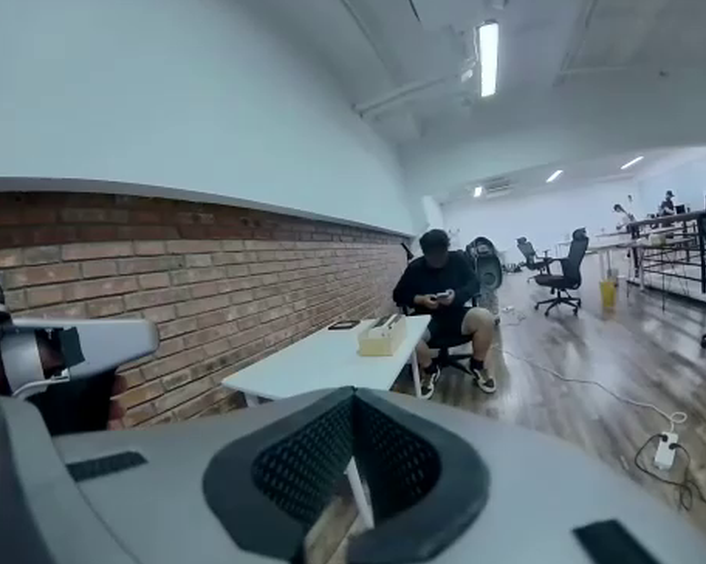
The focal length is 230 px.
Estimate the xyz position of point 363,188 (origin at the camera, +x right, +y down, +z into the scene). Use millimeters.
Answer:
(90, -867, 2066)

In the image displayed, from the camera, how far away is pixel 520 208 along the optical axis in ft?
14.451

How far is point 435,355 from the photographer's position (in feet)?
6.005

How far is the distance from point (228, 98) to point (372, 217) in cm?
154.8

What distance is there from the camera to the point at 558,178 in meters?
3.755

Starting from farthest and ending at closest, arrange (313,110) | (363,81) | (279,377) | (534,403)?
1. (363,81)
2. (313,110)
3. (534,403)
4. (279,377)

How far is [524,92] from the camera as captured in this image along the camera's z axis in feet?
8.315

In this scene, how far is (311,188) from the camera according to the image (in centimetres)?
136.1

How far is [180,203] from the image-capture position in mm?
773

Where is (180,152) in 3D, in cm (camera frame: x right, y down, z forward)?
(-61.8, -45.4, 66.0)

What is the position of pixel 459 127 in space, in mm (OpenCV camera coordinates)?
(1722, -2518, 3183)

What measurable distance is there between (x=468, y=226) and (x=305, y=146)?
190.16 inches

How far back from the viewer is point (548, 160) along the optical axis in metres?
2.669

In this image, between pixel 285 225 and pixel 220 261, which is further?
pixel 285 225

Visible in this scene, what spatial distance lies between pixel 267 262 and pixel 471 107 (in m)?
3.984

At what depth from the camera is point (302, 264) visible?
1398 millimetres

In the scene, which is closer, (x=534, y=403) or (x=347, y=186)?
(x=534, y=403)

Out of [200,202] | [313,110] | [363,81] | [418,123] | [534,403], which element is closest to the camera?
[200,202]

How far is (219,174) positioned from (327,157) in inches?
38.21

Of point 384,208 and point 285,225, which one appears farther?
point 384,208

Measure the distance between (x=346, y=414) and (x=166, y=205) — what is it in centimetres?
99.8

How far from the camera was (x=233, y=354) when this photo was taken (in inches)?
35.60

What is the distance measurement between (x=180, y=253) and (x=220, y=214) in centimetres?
26.2
